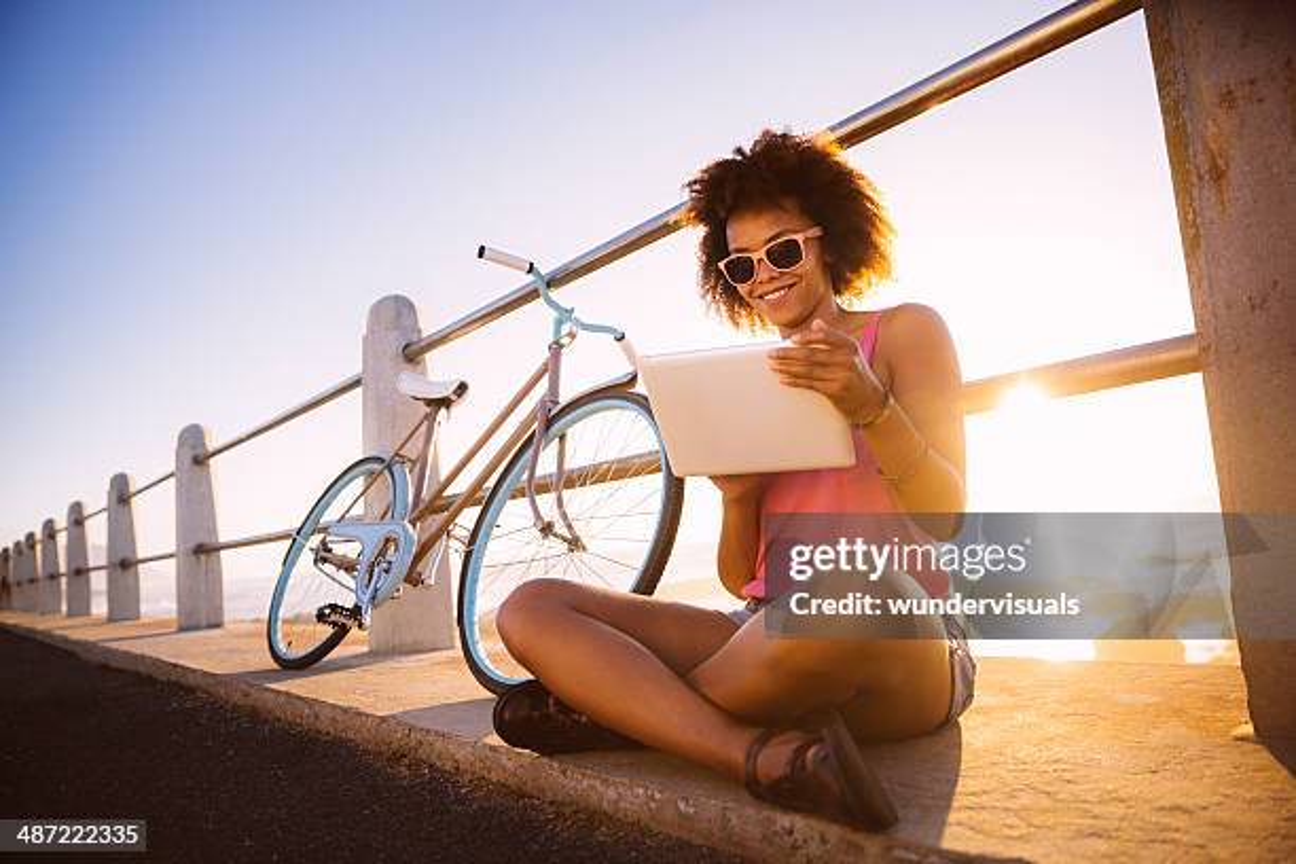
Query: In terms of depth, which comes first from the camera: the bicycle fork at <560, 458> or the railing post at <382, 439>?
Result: the bicycle fork
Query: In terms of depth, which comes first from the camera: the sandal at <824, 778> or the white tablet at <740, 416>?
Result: the sandal
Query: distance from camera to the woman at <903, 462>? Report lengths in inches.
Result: 46.7 in
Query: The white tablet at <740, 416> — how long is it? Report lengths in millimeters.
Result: 245 mm
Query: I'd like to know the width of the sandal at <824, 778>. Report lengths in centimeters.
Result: 8.9 cm
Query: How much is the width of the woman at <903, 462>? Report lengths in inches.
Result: 20.9 in
